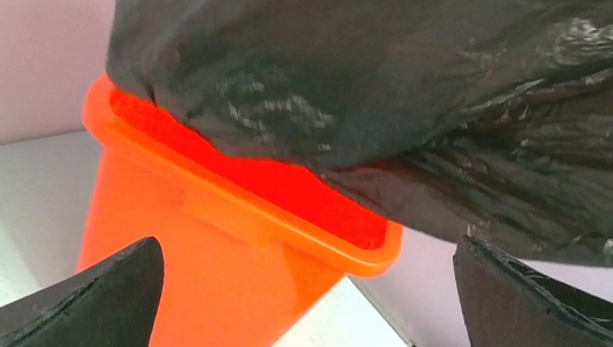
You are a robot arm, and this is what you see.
Depth estimate for pixel [347, 290], please. Measure in cm. Round it. Approximately 92 centimetres.
Who is nearer to the camera, pixel [112, 208] or pixel [545, 287]? Pixel [545, 287].
Pixel [372, 273] — depth? Measure in cm. Round it. Approximately 42 centimetres.
Distance of pixel [239, 264] from the lens? Measure in cm. Round it. Approximately 47 centimetres.
